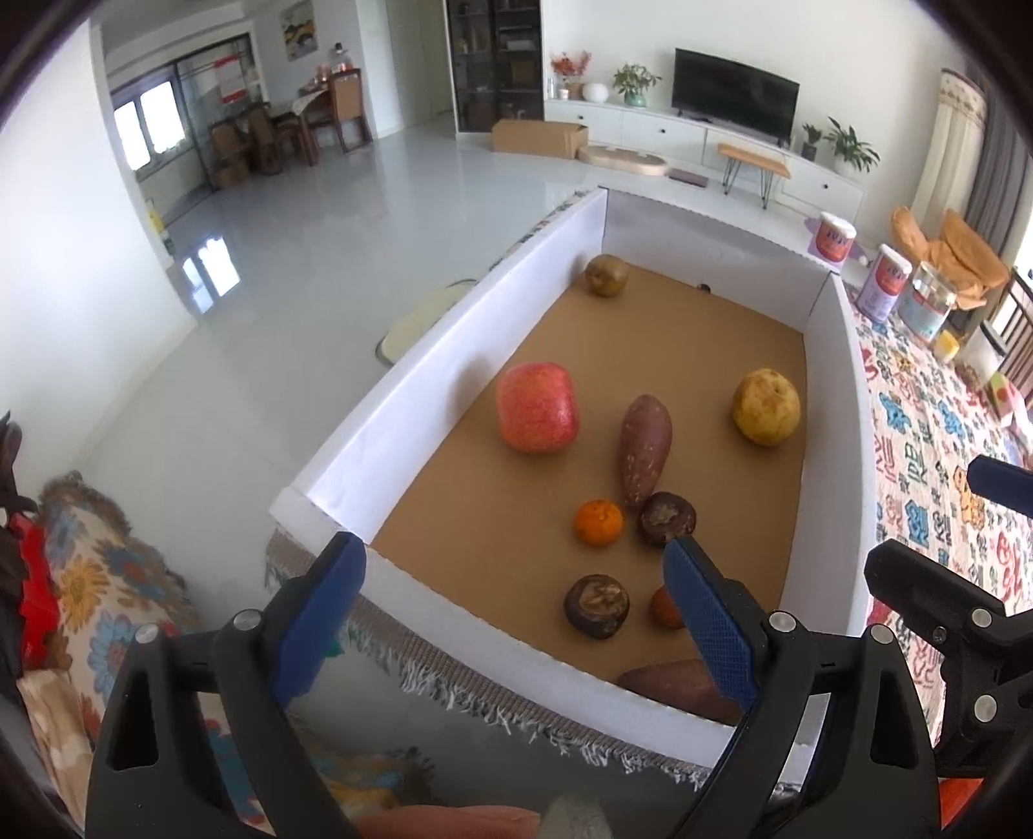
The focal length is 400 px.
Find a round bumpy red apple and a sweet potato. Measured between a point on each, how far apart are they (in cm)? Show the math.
Round bumpy red apple: at (540, 421), depth ≈ 26.7 cm
Sweet potato: at (647, 429), depth ≈ 27.6 cm
Offset in the image plane ≈ 7.9 cm
Depth offset = 27.6 - 26.7 = 0.9 cm
Distance = sqrt(offset in the image plane^2 + depth offset^2) = sqrt(7.9^2 + 0.9^2) = 8.0 cm
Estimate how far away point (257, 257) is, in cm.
175.8
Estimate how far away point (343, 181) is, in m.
2.36
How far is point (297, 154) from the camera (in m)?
2.93
